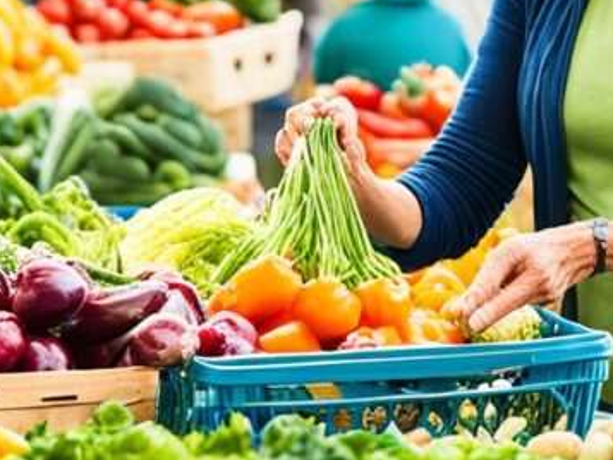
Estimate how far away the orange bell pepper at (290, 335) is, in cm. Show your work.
Opposite edges: (258, 343), (318, 342)
Physical span ≈ 9.5 cm
Span in the image = √((318 - 258)² + (343 - 342)²) = 60 px
Focal length ≈ 2150 px
Distance from the camera = focal length × physical span / span in the image = 2150 × 9.5 / 60 = 340.4 cm
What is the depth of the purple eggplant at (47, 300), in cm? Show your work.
Opposite edges: (12, 295), (90, 295)
Physical span ≈ 12.3 cm
Span in the image = 90 - 12 = 78 px
Distance from the camera = focal length × physical span / span in the image = 2150 × 12.3 / 78 = 339.0 cm
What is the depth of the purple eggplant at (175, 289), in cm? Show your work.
Opposite edges: (144, 272), (206, 320)
Physical span ≈ 12.8 cm
Span in the image = √((206 - 144)² + (320 - 272)²) = 78 px
Distance from the camera = focal length × physical span / span in the image = 2150 × 12.8 / 78 = 352.8 cm
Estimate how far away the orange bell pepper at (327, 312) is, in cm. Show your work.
Opposite edges: (305, 283), (352, 332)
Physical span ≈ 10.8 cm
Span in the image = √((352 - 305)² + (332 - 283)²) = 68 px
Distance from the camera = focal length × physical span / span in the image = 2150 × 10.8 / 68 = 341.5 cm
